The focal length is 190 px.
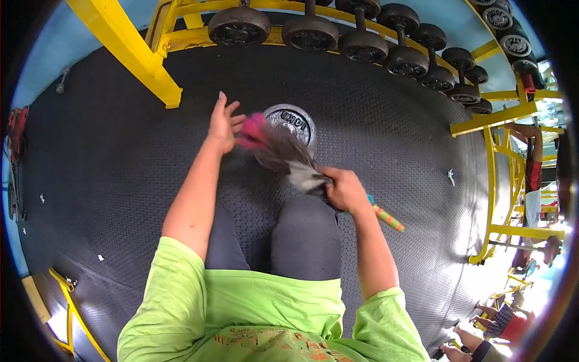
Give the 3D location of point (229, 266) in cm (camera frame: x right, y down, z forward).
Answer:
(-13.8, 21.3, 38.7)

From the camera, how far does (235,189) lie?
0.625m

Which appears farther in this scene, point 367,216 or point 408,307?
point 408,307

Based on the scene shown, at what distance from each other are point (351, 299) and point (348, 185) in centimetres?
33.8

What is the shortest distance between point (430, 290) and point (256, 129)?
4.640 feet

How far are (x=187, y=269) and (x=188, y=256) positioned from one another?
0.022 metres

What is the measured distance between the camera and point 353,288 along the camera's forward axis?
0.415 metres

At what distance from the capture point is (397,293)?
0.261 m

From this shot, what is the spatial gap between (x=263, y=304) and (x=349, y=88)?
0.857 metres

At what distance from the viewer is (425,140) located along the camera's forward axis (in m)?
0.795

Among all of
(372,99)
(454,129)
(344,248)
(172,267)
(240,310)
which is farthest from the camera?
(454,129)

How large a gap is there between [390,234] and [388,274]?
1.649ft

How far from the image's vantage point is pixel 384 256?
30.6 cm

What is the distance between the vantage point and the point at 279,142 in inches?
15.45

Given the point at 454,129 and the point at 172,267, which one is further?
the point at 454,129

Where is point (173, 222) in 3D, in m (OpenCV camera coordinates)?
(-0.187, 0.076, 0.255)

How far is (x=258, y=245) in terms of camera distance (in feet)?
2.058

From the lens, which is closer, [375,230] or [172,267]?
[172,267]

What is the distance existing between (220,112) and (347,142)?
20.07 inches

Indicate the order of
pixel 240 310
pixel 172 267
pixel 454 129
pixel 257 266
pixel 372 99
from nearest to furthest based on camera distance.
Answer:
pixel 172 267 → pixel 240 310 → pixel 257 266 → pixel 372 99 → pixel 454 129

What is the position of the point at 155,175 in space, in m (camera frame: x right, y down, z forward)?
(-0.498, -0.003, 0.571)

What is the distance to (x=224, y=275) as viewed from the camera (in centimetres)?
33.4

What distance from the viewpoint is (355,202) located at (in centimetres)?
33.6
